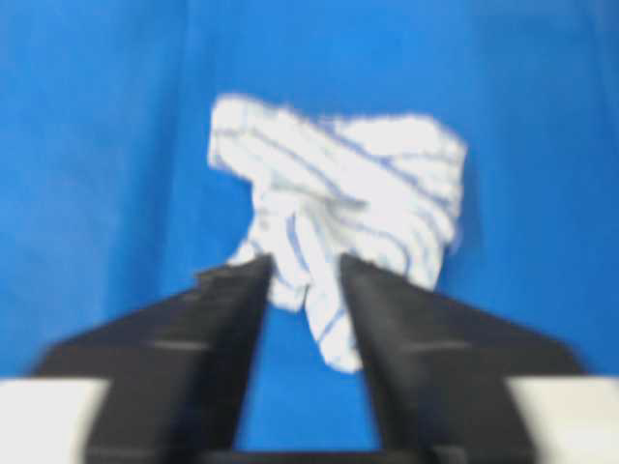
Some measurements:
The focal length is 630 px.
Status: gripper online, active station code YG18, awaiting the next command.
Query: Along the viewing direction, how far away is point [271, 439] (centimeters)?
Result: 31.0 centimeters
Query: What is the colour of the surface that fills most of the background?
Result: The surface is blue.
Query: Tell me the distance from the viewpoint to the towel seen at [338, 203]. Measure in centimeters.
Result: 34.1 centimeters
Query: Point [271, 439] to point [190, 168], how far (centimeters)?
Result: 16.5 centimeters
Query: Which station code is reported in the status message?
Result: Station code YG18.
Query: Estimate how far point [456, 112] lies from the towel seen at [338, 203] in the physical scene. Measure in centimeters.
Result: 11.0 centimeters
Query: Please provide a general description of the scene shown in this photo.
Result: A crumpled white cloth with faint stripes lies on a blue surface. Two dark gripper fingers extend into view from the bottom of the photo, and the image is somewhat blurry.
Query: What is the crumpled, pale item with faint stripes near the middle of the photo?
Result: It is a piece of cloth, such as a towel.
